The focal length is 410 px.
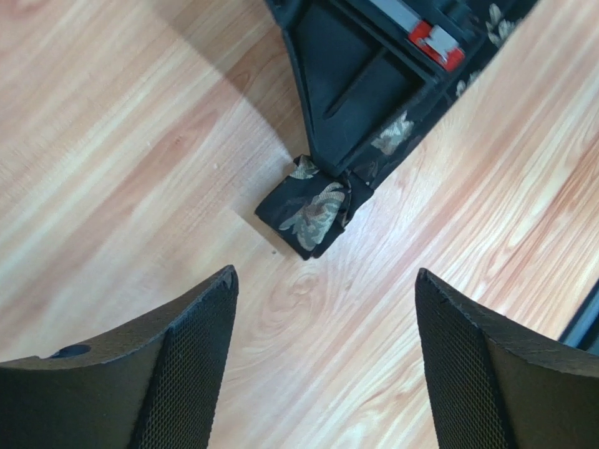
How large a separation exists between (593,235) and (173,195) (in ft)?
0.921

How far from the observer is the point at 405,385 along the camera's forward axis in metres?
0.242

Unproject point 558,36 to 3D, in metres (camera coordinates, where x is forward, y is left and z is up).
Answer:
(0.264, -0.177, 0.129)

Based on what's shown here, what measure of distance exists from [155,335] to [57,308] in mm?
144

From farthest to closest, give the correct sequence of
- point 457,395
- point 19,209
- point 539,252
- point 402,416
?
point 539,252
point 402,416
point 19,209
point 457,395

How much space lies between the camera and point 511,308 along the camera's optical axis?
25.8 centimetres

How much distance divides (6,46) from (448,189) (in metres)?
0.241

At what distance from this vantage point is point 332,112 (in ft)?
0.615

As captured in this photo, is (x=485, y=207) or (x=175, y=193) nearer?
(x=175, y=193)

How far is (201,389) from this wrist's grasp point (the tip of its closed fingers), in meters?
0.058

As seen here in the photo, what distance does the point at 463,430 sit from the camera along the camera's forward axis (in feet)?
0.302

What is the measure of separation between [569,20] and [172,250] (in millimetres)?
300

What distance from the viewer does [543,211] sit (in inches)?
10.35

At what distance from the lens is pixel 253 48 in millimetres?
220

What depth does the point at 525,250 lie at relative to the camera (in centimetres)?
26.0

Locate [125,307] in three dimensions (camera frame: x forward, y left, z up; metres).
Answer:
(0.208, 0.087, -0.041)

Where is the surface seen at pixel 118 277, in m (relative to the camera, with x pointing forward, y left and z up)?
(0.208, 0.090, -0.027)

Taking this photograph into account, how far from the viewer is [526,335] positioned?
8.7 cm

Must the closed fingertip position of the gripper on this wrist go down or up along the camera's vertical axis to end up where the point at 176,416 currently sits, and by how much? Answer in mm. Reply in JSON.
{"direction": "down", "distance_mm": 23}

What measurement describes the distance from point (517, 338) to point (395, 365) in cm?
16.8

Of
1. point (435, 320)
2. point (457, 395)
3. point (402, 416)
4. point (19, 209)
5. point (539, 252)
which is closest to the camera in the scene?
point (457, 395)

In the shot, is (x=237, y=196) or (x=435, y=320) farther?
(x=237, y=196)

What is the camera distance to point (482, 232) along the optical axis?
0.828 ft

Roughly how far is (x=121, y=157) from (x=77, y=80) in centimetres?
4.1

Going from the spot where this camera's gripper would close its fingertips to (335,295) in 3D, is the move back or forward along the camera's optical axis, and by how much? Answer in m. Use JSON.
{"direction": "forward", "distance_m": 0.083}

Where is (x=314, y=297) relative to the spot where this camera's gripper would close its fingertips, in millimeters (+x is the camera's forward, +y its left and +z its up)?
(81, 1, -21)

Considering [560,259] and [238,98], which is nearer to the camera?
[238,98]
